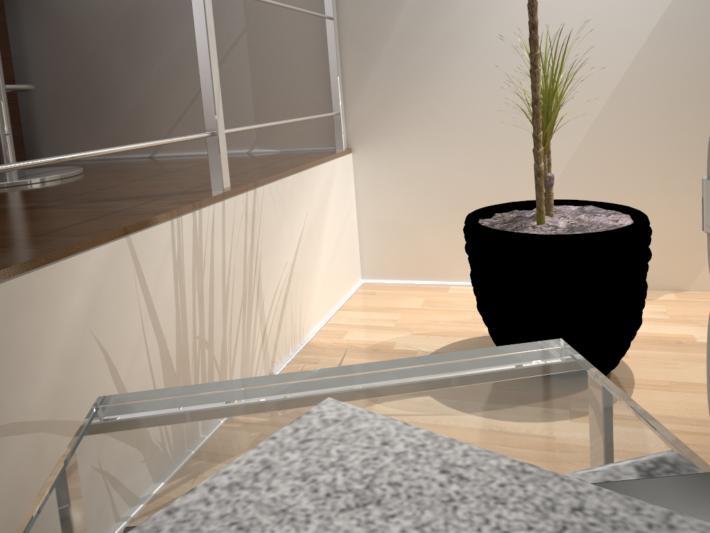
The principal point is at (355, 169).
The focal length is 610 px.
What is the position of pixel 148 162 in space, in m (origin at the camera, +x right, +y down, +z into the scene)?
(-0.69, -0.02, 2.03)

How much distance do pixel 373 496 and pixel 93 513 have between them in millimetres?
236

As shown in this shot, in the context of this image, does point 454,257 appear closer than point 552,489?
No

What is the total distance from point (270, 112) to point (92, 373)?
1.29 metres

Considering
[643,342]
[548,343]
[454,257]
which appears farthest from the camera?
[454,257]

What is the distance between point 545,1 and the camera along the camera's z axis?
1734mm

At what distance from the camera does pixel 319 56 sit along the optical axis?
1967 mm

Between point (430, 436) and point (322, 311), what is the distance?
1492 mm

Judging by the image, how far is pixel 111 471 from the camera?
390 mm

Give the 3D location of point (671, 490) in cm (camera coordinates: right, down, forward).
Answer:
(11, 11, 21)

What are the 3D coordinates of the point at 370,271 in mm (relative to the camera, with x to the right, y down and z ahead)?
(52, 338, 2018)

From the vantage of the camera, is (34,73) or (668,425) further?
(34,73)

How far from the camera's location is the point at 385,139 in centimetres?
194

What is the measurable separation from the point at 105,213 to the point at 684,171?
1.49 meters

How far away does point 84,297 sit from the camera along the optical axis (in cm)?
85

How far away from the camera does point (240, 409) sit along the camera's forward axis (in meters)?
0.46

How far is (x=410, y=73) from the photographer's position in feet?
6.18

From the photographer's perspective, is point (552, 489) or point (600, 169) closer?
point (552, 489)

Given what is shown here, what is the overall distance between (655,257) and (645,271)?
620 mm

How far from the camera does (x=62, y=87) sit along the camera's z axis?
2.30m

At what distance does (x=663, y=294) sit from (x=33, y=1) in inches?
93.5

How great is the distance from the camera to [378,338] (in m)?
1.56

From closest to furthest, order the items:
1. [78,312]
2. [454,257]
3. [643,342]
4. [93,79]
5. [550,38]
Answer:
[78,312] < [643,342] < [550,38] < [454,257] < [93,79]
